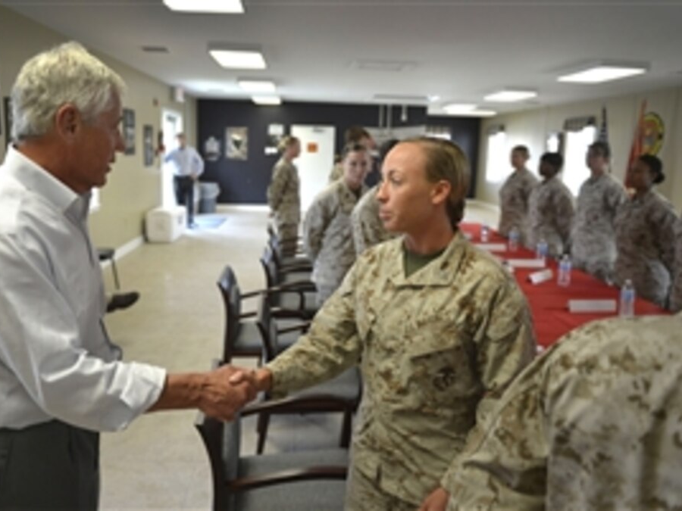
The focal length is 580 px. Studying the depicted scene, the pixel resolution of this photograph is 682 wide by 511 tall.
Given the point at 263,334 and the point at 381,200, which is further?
the point at 263,334

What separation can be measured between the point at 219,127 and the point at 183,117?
1.72 meters

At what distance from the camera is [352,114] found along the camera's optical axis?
46.7 ft

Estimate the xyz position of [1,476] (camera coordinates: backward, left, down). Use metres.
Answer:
(-1.28, 0.77, 0.50)

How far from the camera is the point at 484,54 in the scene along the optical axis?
628 centimetres

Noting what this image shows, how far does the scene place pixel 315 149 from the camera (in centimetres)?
1438

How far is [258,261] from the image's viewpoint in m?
7.85

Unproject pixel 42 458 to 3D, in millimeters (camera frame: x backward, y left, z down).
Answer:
(-1292, 677, 461)

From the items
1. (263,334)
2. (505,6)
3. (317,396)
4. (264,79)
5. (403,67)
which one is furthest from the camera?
(264,79)

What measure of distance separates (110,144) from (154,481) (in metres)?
1.87

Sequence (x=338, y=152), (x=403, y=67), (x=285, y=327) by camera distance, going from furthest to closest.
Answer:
(x=338, y=152), (x=403, y=67), (x=285, y=327)

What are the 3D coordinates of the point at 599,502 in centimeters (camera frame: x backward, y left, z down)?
(-64, -28, 27)

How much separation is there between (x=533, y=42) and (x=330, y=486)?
4878 mm

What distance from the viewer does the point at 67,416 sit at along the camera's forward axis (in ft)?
3.78

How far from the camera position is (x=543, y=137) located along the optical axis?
13.5 metres

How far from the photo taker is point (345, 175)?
148 inches

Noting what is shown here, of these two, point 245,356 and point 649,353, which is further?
point 245,356

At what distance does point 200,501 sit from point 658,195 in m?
3.51

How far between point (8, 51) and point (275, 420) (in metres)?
3.84

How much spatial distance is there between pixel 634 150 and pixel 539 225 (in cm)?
566

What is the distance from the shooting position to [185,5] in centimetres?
391

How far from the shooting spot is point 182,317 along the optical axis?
5.15m
